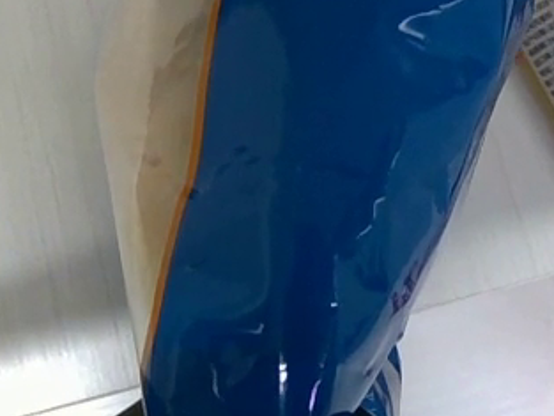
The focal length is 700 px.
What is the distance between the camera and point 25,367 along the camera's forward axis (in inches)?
8.80

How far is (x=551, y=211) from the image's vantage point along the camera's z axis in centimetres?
26.5

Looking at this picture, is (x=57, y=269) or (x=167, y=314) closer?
(x=167, y=314)

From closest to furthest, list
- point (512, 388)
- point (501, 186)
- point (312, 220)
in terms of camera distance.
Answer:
point (312, 220), point (501, 186), point (512, 388)

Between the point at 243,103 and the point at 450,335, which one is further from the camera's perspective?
the point at 450,335

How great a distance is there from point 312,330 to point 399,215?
16 mm

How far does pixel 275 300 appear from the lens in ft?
0.235

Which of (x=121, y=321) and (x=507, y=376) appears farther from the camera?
(x=507, y=376)

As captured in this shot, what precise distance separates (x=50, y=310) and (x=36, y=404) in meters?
0.031

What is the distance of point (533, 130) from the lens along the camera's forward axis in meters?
0.270

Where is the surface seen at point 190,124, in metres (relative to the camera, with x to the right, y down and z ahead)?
(-0.010, -0.010, 0.083)

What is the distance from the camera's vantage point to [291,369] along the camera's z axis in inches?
2.81

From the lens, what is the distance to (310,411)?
0.072m

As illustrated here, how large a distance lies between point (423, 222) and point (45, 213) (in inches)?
7.29

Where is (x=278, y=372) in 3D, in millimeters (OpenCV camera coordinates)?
(0, 17, 71)

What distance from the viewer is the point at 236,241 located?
74 millimetres

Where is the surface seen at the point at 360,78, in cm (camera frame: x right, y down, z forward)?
(0.9, -1.4, 7.5)

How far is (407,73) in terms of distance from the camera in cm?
7.6

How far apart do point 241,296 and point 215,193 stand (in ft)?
0.039

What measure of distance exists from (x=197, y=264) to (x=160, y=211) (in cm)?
1.2

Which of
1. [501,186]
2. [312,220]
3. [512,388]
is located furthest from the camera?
[512,388]

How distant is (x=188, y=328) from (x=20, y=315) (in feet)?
0.565

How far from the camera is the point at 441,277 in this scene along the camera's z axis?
0.832 ft
